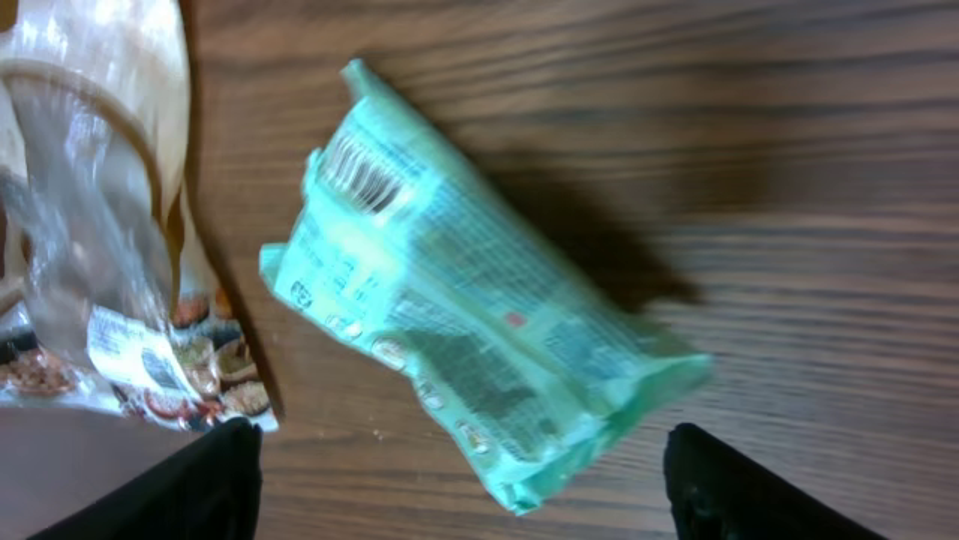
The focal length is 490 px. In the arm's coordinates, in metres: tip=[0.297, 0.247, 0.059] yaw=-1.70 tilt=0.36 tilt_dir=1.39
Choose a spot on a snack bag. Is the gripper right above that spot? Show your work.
Snack bag: pixel (125, 344)
Where the gripper would land: (530, 338)
Offset right in the image ~ -0.167 m
Offset up in the image ~ -0.038 m
Image right, in the arm's axes = (cos(yaw), sin(yaw)) = (cos(-1.70), sin(-1.70)) = (-0.129, -0.992)
Image up, in the arm's axes = (-sin(yaw), cos(yaw)) = (0.992, -0.129)
Move = offset right * image right + offset up * image up = -0.167 * (-0.129, -0.992) + (-0.038) * (0.992, -0.129) = (-0.016, 0.171) m
New position = tip + move = (0.297, 0.247) + (-0.016, 0.171) = (0.281, 0.418) m
Length of the move = sqrt((-0.016)**2 + 0.171**2) = 0.172 m
Lined up (within 0.02 m)? 0.172 >= 0.02, so no
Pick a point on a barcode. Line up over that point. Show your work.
Barcode: pixel (357, 177)
Where the gripper would land: (530, 338)
Offset right in the image ~ -0.052 m
Offset up in the image ~ 0.039 m
Image right, in the arm's axes = (cos(yaw), sin(yaw)) = (cos(-1.70), sin(-1.70)) = (-0.129, -0.992)
Image up, in the arm's axes = (-sin(yaw), cos(yaw)) = (0.992, -0.129)
Move = offset right * image right + offset up * image up = -0.052 * (-0.129, -0.992) + 0.039 * (0.992, -0.129) = (0.045, 0.047) m
New position = tip + move = (0.297, 0.247) + (0.045, 0.047) = (0.342, 0.294) m
Length of the move = sqrt(0.045**2 + 0.047**2) = 0.065 m
Already lined up (within 0.02 m)? 0.065 >= 0.02, so no
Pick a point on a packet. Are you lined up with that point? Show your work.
Packet: pixel (414, 269)
Where the gripper would land: (530, 338)
Offset right in the image ~ -0.034 m
Offset up in the image ~ 0.015 m
Image right, in the arm's axes = (cos(yaw), sin(yaw)) = (cos(-1.70), sin(-1.70)) = (-0.129, -0.992)
Image up, in the arm's axes = (-sin(yaw), cos(yaw)) = (0.992, -0.129)
Move = offset right * image right + offset up * image up = -0.034 * (-0.129, -0.992) + 0.015 * (0.992, -0.129) = (0.019, 0.032) m
New position = tip + move = (0.297, 0.247) + (0.019, 0.032) = (0.316, 0.279) m
Length of the move = sqrt(0.019**2 + 0.032**2) = 0.037 m
Lined up (within 0.02 m)? 0.037 >= 0.02, so no
